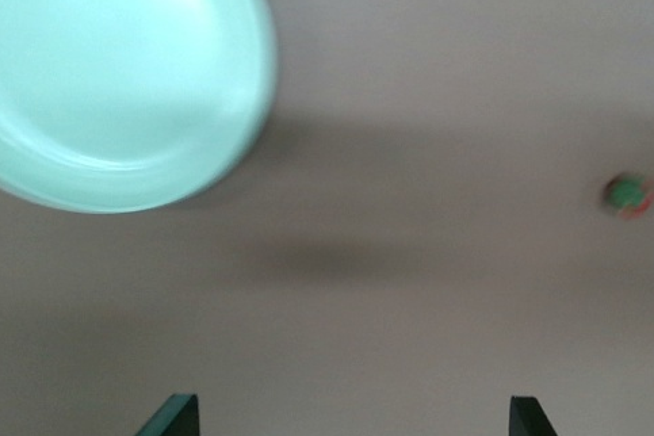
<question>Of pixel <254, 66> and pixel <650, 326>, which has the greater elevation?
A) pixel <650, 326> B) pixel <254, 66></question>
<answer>B</answer>
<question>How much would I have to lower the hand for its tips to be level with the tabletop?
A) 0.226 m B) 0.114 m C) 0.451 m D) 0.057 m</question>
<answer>A</answer>
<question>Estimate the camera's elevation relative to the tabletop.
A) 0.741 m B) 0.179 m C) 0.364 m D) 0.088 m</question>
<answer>C</answer>
